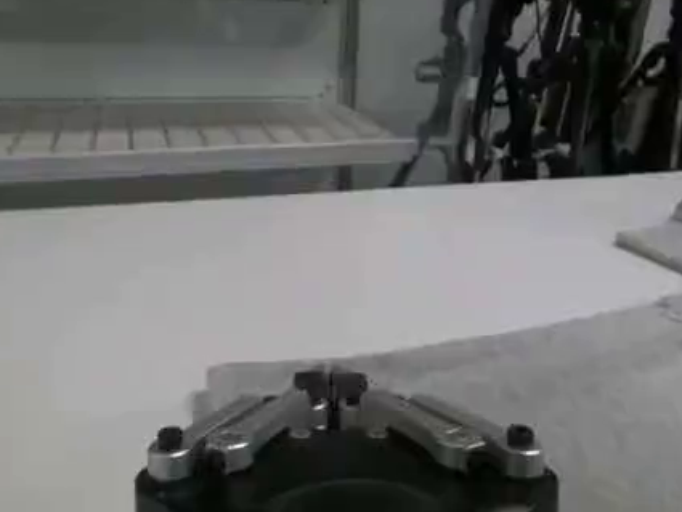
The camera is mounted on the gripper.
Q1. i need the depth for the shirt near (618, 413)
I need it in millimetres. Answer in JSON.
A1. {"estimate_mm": 258}

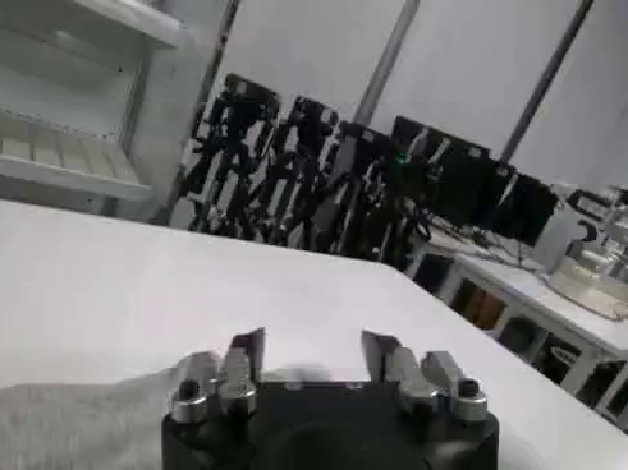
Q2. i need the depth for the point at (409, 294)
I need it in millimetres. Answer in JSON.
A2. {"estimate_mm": 845}

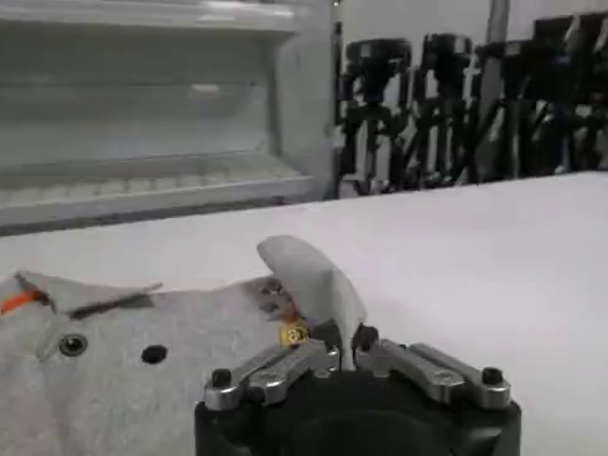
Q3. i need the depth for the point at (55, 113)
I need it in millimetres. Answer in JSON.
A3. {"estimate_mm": 1096}

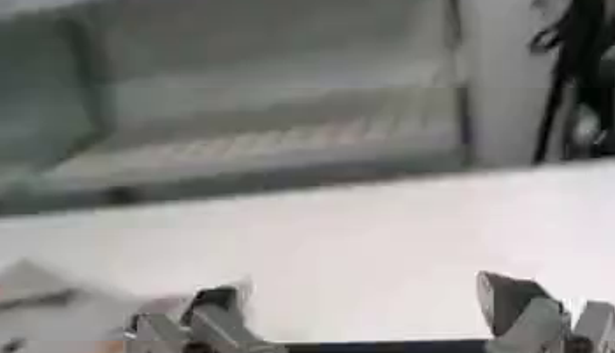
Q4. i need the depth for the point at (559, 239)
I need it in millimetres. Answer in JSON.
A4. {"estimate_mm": 509}

